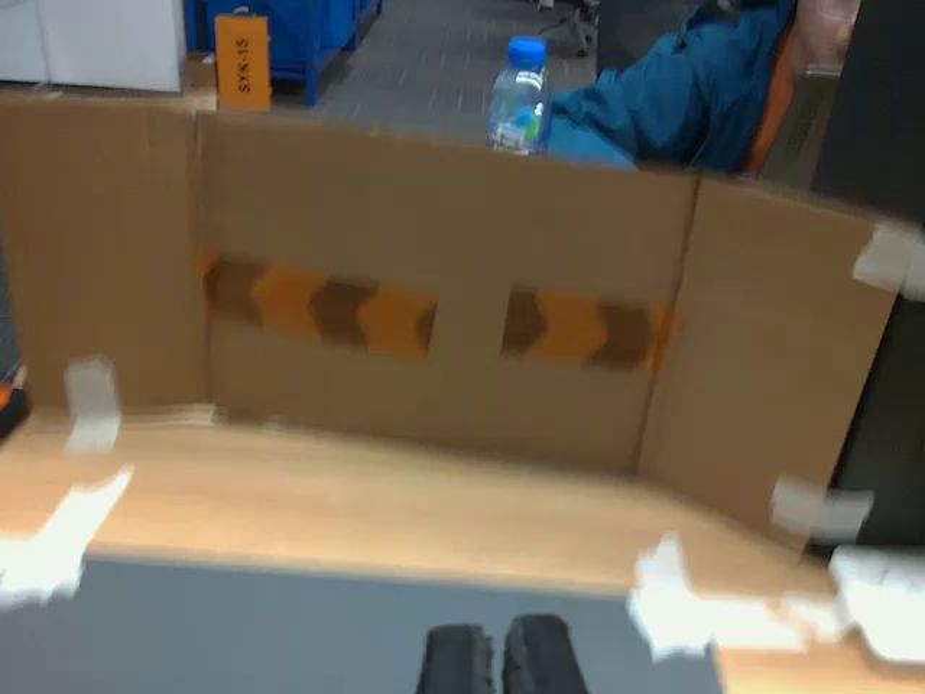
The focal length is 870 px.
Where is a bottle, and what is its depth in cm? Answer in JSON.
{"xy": [519, 93], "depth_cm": 98.8}
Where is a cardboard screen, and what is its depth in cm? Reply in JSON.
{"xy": [435, 331], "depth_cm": 59.6}
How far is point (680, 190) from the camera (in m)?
0.547
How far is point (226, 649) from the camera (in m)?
0.456
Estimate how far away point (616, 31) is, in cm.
162.6
